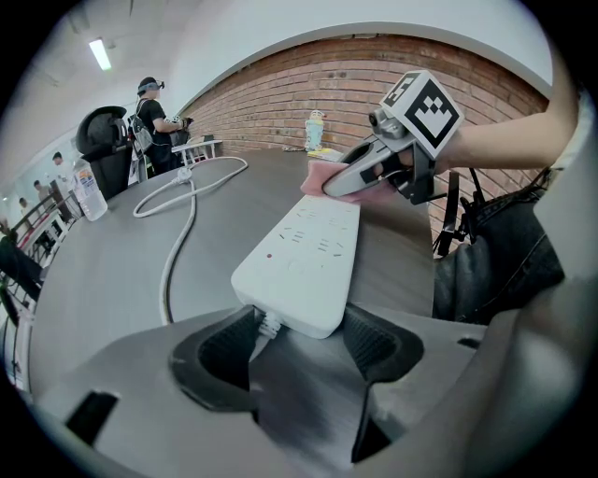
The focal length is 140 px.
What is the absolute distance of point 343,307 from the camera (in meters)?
0.085

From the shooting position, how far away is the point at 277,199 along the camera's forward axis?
0.827 feet

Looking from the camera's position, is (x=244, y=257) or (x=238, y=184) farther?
(x=238, y=184)

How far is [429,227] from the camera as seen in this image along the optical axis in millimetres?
229

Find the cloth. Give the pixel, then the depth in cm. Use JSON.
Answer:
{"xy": [317, 178], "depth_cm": 18.9}

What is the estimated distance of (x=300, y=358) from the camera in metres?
0.081

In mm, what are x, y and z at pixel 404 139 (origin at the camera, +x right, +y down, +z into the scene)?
(112, -105, 112)

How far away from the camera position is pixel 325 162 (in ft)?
0.577

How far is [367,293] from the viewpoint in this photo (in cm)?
12.3

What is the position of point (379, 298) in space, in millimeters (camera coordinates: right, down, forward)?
(78, 59, 120)

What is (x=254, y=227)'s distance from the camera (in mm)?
187

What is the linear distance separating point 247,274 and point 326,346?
3.15 inches

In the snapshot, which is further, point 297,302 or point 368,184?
point 368,184

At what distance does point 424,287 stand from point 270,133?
4.201 ft

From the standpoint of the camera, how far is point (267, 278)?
97 mm

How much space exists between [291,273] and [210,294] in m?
0.080

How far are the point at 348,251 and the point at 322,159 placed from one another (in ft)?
1.962

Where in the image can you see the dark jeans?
[486,262]

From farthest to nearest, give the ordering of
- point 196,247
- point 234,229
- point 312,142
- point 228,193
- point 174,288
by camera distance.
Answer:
point 312,142 > point 228,193 > point 234,229 > point 196,247 > point 174,288
